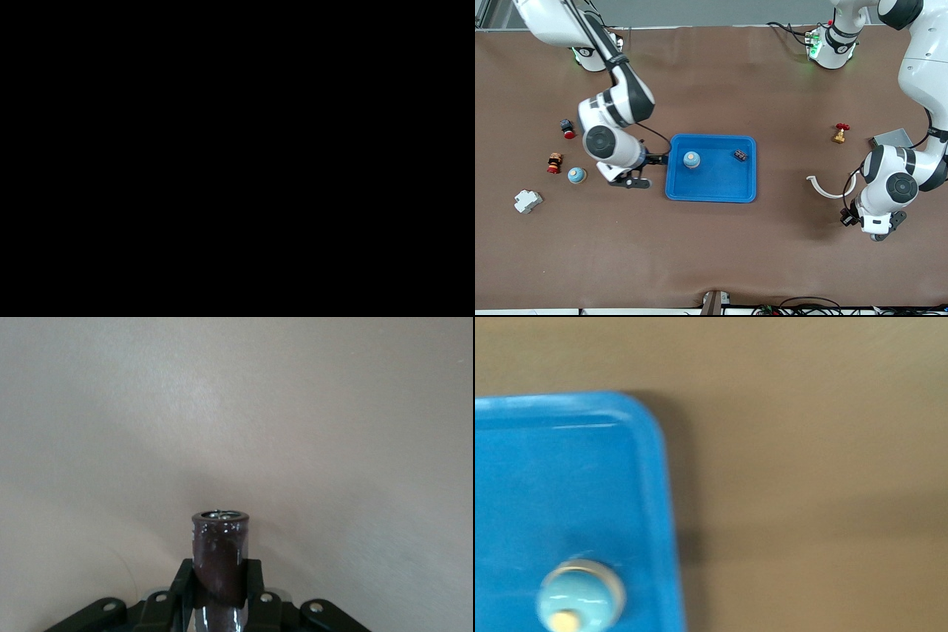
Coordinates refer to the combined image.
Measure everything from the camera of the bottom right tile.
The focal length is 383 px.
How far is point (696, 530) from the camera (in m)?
0.303
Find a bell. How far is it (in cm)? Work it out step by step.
Location: (581, 603)
Edge pixels: (541, 588), (622, 612)
Size in pixels = sqrt((622 - 541)^2 + (612 - 588)^2) = 84 px
True size: about 6.5 cm
Distance from the camera = focal length * true size / size in pixels = 383 * 6.5 / 84 = 29.6 cm
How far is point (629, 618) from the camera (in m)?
0.332
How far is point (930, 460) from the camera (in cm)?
27.8
